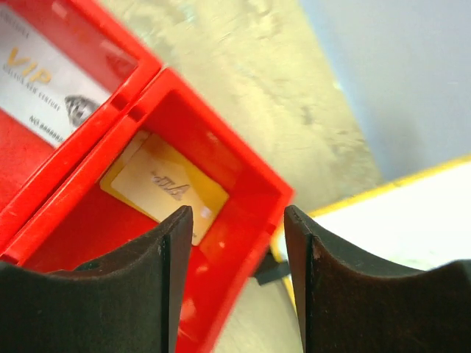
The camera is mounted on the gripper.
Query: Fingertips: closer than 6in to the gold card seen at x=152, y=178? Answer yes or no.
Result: yes
